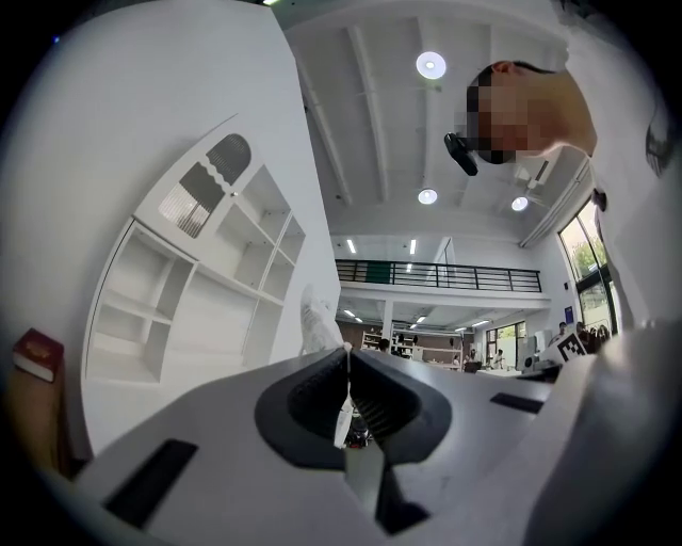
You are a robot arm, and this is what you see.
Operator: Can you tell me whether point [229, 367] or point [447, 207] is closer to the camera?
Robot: point [229, 367]
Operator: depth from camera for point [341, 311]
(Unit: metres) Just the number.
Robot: 6.48
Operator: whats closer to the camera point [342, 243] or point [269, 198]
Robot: point [269, 198]
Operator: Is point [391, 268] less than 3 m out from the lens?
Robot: nope
